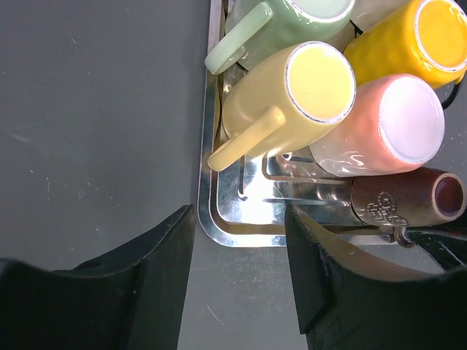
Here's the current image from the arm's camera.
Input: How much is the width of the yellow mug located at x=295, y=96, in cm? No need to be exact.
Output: 7 cm
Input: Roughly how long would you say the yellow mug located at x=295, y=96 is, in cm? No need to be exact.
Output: 11 cm
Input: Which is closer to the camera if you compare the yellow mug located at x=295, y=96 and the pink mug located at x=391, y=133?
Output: the yellow mug
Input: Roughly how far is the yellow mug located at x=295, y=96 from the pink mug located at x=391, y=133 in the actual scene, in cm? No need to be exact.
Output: 9 cm
